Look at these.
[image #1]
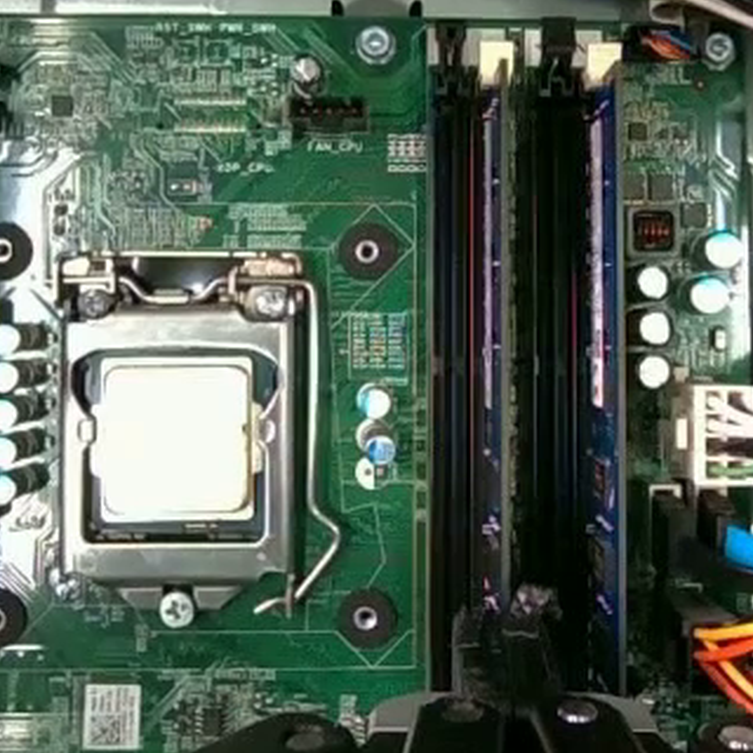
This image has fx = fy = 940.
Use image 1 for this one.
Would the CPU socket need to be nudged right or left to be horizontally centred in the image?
right
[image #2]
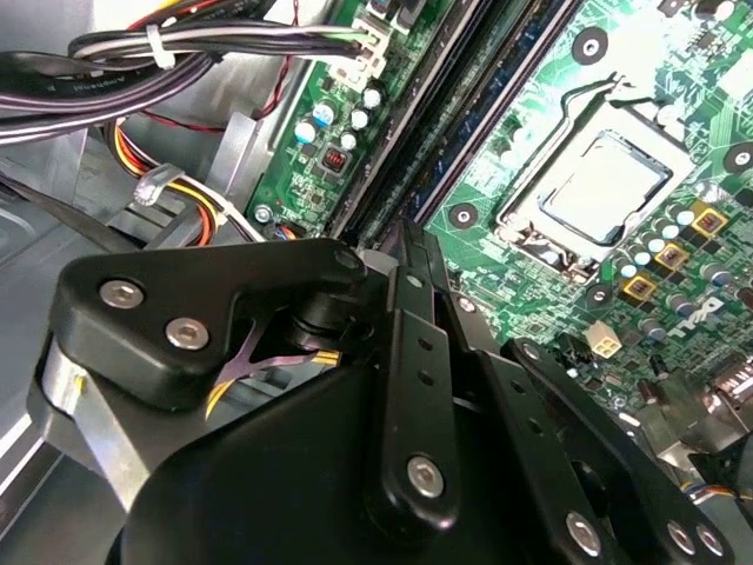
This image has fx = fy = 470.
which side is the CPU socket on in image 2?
right
